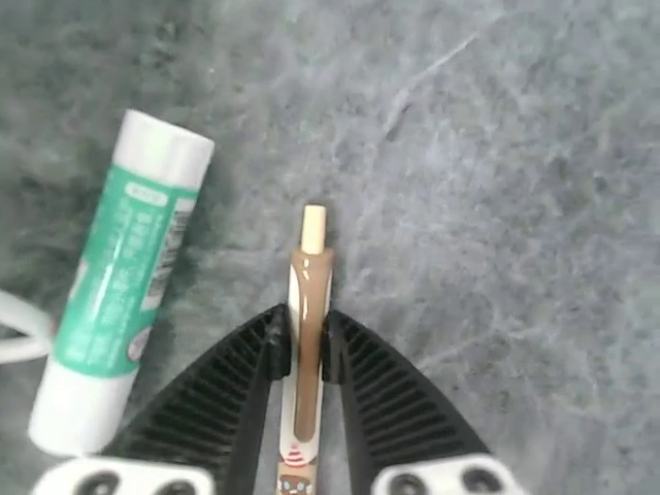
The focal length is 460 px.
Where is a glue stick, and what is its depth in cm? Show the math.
Position in the image: (119, 278)
Opposite edges: (67, 455), (171, 125)
Size in the image = sqrt((171 - 67)^2 + (455 - 125)^2) = 346 px
True size: about 8.1 cm
Distance = focal length * true size / size in the image = 460 * 8.1 / 346 = 10.8 cm
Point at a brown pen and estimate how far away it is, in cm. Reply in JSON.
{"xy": [307, 309], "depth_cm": 11.5}
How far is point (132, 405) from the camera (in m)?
0.126
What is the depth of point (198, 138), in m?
0.103
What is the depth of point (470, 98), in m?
0.122
